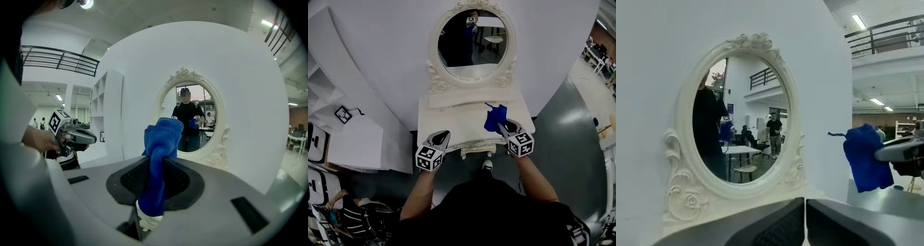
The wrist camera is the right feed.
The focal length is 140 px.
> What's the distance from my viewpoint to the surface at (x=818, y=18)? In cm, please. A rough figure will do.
90 centimetres.
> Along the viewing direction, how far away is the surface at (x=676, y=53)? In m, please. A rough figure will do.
0.46 metres.
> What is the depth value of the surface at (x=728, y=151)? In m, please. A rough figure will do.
0.59 metres.
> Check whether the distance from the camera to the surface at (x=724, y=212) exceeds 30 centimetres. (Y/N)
Y.
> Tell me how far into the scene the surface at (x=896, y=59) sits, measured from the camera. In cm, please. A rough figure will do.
203 centimetres.
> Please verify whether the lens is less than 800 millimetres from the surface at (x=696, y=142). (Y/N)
Y.
